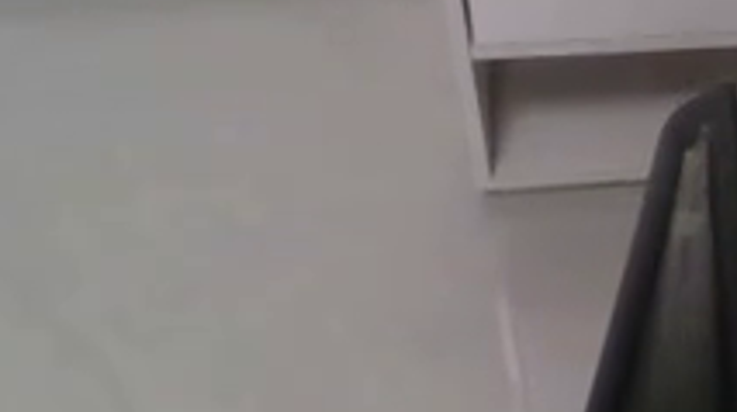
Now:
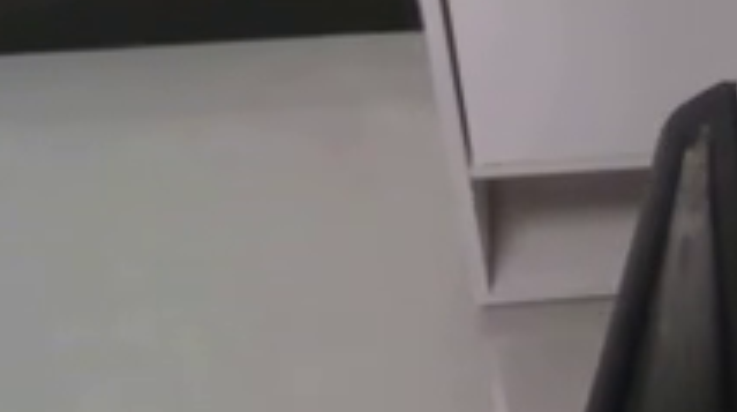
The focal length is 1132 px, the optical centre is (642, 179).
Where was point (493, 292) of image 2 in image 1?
[495, 177]
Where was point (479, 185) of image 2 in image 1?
[480, 67]
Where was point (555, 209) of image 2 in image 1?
[559, 93]
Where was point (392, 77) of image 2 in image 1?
out of view
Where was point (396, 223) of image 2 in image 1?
[397, 112]
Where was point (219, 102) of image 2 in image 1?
out of view
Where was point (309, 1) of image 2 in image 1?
out of view
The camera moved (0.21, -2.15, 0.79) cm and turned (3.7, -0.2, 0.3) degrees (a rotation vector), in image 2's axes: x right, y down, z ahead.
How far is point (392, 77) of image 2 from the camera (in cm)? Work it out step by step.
In image 1: out of view, so can't triangulate
Depth by eye: about 73.8 cm
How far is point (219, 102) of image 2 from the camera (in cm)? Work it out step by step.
In image 1: out of view, so can't triangulate
Depth by eye: about 72.2 cm
